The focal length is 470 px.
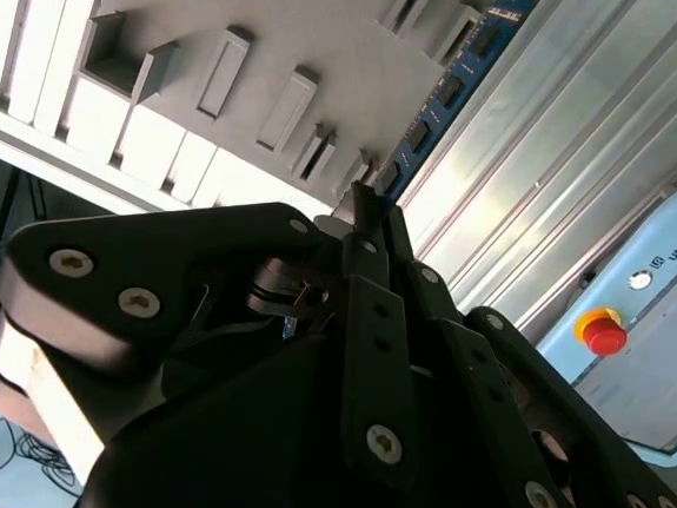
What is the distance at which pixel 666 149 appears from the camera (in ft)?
1.090

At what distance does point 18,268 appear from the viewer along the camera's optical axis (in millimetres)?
69

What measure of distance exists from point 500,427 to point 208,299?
0.064m

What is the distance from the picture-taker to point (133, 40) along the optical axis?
291 millimetres

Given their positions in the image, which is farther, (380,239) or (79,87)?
(79,87)

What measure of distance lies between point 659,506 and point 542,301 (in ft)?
1.104

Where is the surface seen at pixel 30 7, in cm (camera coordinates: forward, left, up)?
(28.5, 19.2, 15.3)

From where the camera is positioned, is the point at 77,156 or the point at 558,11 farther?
the point at 77,156

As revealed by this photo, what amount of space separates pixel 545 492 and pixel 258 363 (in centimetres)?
5.0

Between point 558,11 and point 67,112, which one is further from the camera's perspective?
point 67,112

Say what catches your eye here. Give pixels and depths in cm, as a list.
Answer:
- blue-green ram (439, 103): 16.0 cm
- red button (601, 334): 35.3 cm
- tray (258, 20): 28.4 cm

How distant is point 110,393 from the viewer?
0.070m

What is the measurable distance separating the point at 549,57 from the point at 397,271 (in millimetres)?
243

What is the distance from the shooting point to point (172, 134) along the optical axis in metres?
0.329

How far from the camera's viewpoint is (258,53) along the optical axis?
0.964 feet

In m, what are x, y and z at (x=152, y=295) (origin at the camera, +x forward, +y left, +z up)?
(0.078, 0.031, -0.007)

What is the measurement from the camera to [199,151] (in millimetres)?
335

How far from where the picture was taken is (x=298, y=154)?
0.328 meters
